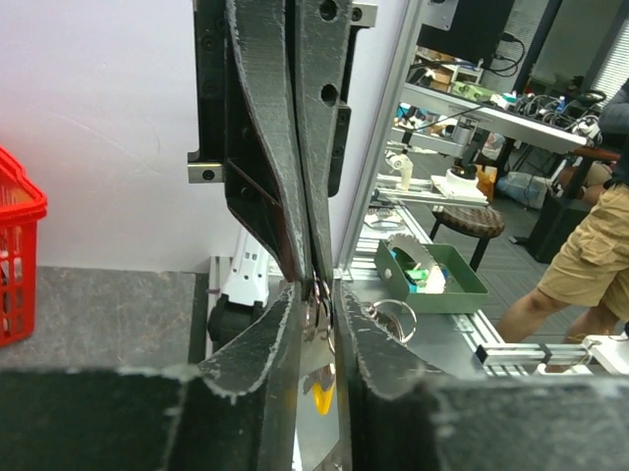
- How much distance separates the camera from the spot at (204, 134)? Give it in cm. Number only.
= 20.5
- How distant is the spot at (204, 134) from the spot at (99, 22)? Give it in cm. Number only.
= 60.7
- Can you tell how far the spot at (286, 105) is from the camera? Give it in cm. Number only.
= 16.7
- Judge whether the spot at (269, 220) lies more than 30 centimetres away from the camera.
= no
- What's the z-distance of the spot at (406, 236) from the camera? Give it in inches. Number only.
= 39.9
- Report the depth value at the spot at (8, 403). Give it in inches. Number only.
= 1.3
